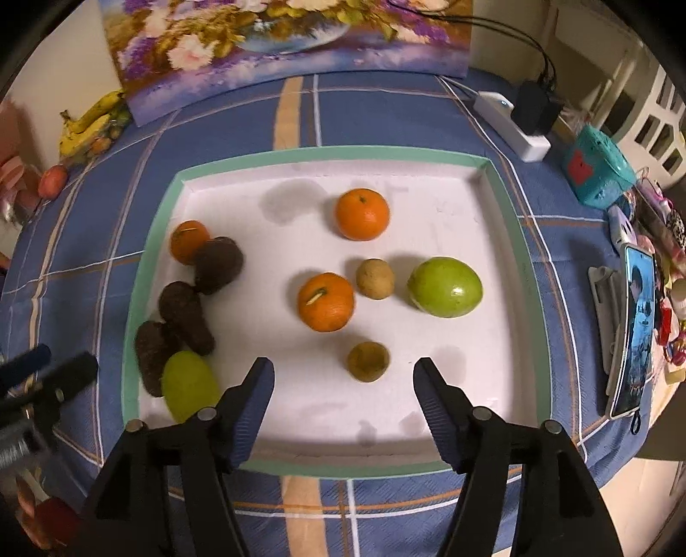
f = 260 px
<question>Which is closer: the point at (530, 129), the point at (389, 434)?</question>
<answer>The point at (389, 434) is the nearer one.</answer>
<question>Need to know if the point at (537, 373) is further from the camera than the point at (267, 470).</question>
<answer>yep</answer>
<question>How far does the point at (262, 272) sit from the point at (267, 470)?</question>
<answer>Looks like 13.4 centimeters.</answer>
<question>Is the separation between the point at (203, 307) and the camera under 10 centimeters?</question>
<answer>nope</answer>
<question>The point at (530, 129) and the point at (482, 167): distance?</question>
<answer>About 11.7 centimeters, straight-line.</answer>
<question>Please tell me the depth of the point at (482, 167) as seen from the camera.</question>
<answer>The depth is 19.4 centimeters.</answer>
